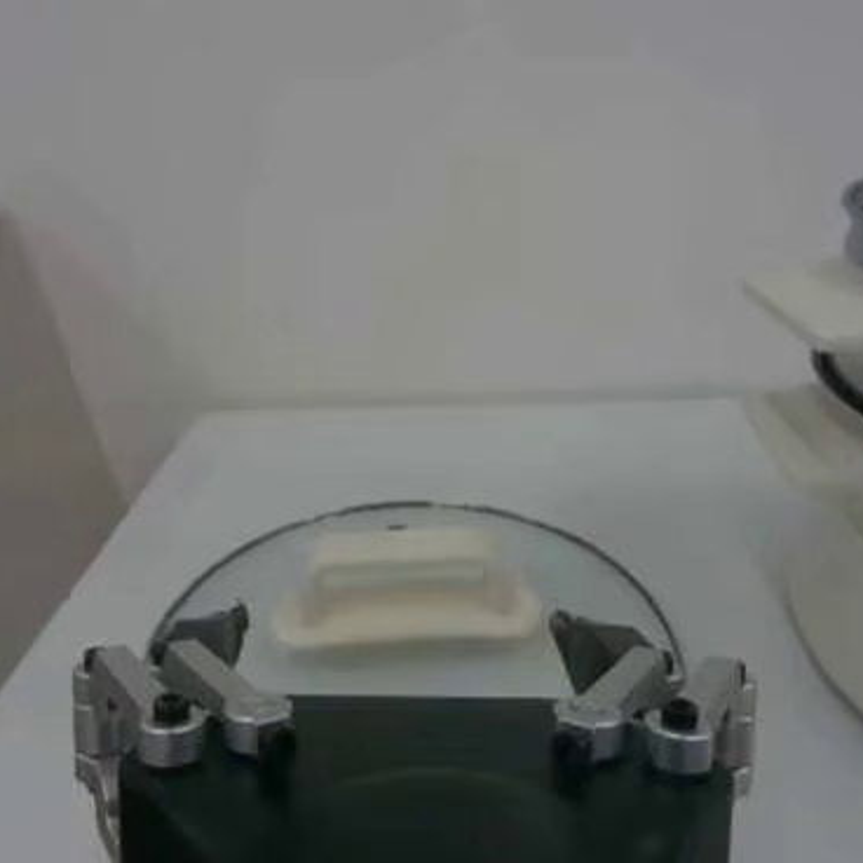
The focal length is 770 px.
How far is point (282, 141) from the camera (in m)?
0.619
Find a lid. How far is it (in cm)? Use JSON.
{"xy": [481, 556], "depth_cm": 37.6}
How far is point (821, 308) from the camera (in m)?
0.288
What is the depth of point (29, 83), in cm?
62.2
